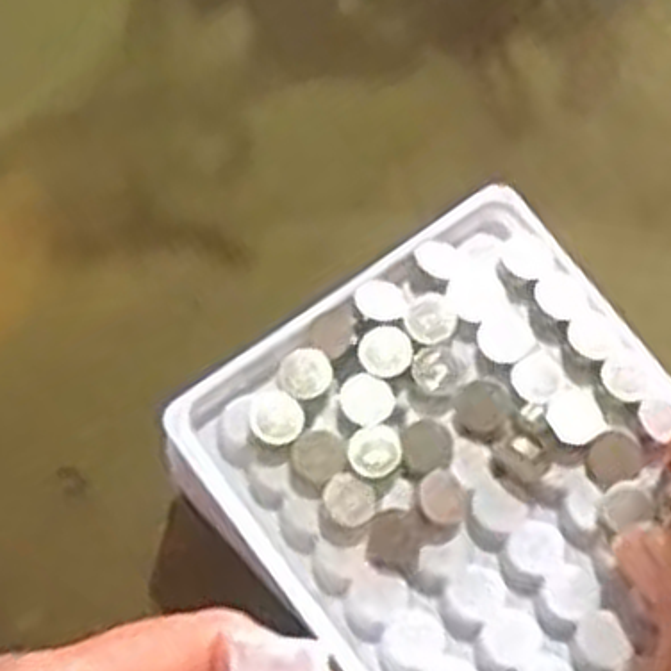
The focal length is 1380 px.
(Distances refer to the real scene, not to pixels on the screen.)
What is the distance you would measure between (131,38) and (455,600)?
0.583 feet

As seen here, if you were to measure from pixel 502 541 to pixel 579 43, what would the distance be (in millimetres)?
148

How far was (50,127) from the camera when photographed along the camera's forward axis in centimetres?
36.2

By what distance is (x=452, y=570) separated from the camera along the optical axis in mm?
284

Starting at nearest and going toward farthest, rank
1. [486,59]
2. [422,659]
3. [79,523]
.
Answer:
[422,659] < [79,523] < [486,59]

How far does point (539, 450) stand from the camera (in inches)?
11.27

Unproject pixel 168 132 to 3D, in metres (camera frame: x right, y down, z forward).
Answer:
(-0.043, -0.053, 0.361)

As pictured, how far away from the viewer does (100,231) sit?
0.352 m

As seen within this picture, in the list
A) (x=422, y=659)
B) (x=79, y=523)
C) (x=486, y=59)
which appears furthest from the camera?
(x=486, y=59)

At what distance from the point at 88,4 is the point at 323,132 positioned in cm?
7.5

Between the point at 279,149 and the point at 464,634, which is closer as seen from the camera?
the point at 464,634

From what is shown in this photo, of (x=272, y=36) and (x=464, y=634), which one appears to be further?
(x=272, y=36)

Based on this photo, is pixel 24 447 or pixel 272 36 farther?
pixel 272 36

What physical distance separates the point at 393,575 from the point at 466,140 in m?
0.125

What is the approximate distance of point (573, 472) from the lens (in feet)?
0.952

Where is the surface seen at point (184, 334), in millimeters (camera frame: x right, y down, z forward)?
(-37, 0, 336)

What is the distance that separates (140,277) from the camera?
13.56 inches

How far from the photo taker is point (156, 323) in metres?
0.338

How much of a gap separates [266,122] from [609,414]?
0.409ft

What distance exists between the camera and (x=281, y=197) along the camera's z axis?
347mm

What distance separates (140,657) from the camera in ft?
0.847

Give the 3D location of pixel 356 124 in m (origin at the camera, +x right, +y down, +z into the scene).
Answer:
(0.005, -0.054, 0.355)

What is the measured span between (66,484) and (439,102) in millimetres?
136
